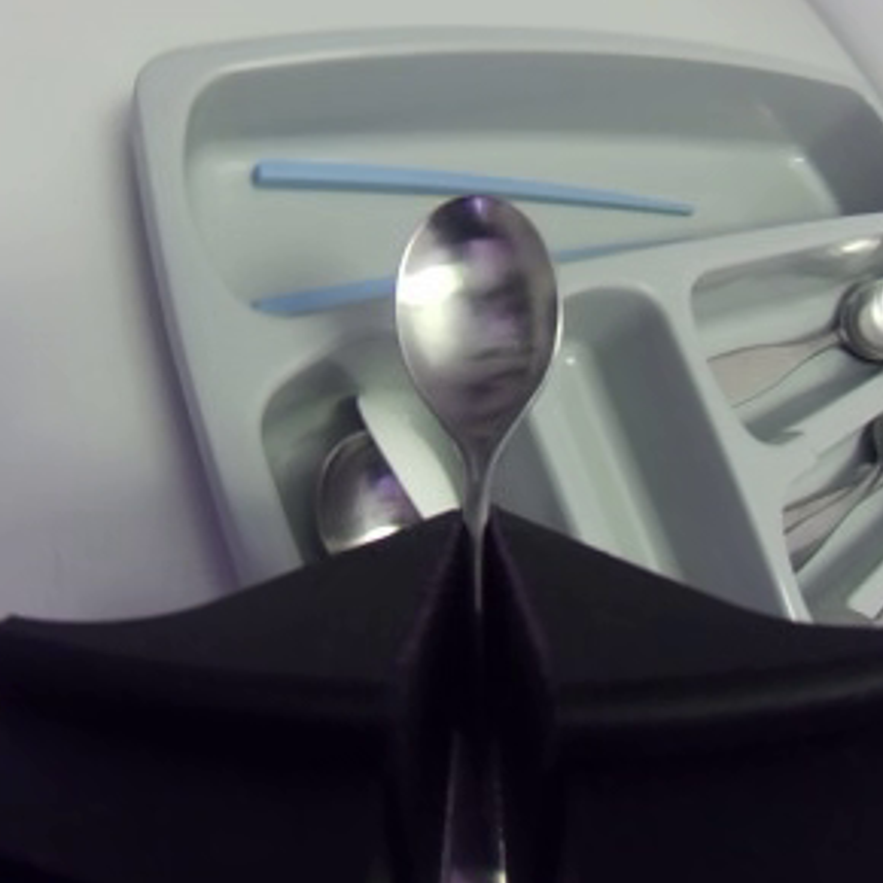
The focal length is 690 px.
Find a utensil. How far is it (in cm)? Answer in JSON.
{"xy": [366, 510], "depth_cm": 13.8}
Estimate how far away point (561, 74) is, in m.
0.22
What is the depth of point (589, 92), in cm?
23.6
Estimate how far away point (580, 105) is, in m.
0.24
